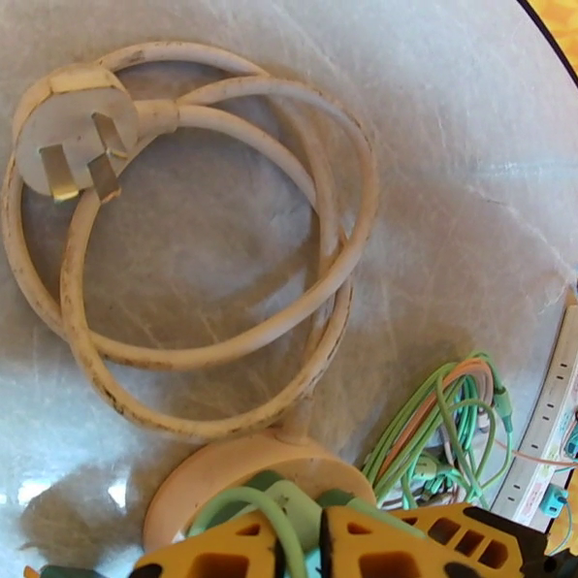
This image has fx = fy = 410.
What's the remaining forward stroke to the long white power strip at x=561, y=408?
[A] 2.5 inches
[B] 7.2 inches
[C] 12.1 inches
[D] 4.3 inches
[B]
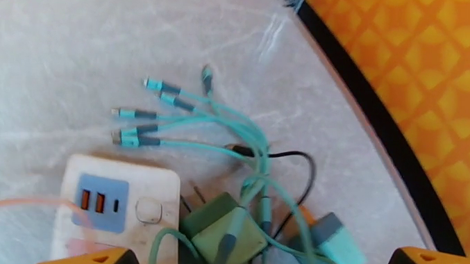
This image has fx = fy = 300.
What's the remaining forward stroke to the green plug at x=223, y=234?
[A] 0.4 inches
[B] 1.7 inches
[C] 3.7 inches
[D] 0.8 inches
[B]
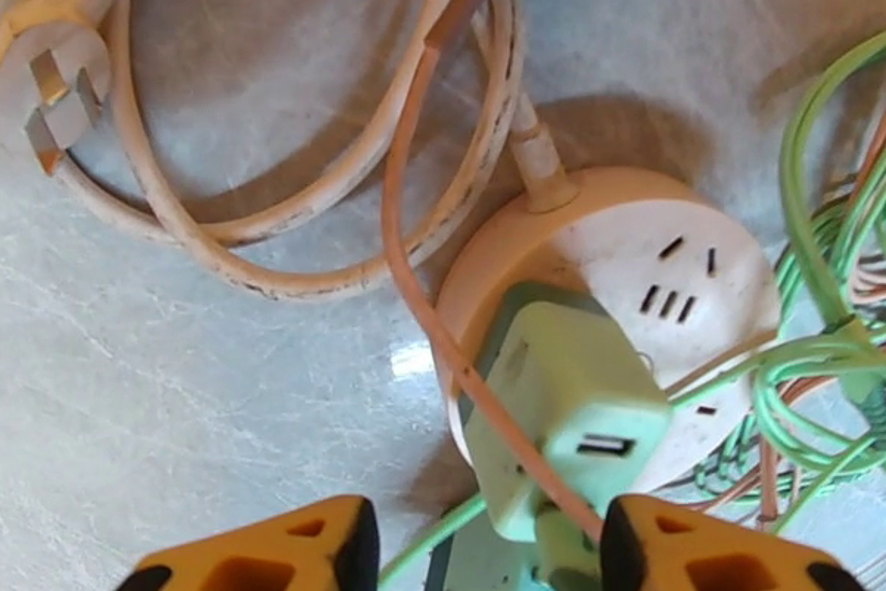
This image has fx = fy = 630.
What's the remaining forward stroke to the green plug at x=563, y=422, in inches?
0.6 inches
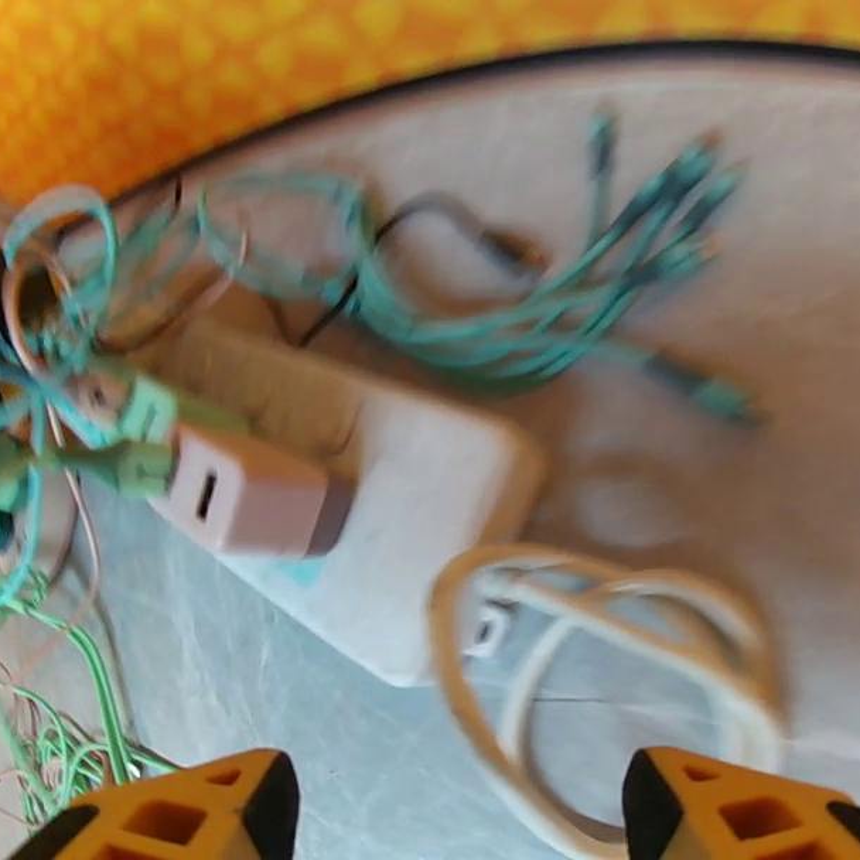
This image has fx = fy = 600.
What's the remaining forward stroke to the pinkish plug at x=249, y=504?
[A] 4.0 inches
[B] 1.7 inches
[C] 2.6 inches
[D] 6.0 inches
[C]
